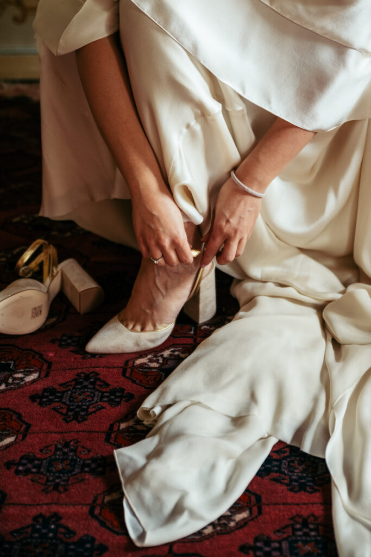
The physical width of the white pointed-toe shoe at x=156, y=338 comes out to 8.5 centimeters.
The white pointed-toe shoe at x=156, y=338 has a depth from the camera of 129.9 centimeters.
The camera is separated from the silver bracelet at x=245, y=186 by 119.0 centimeters.
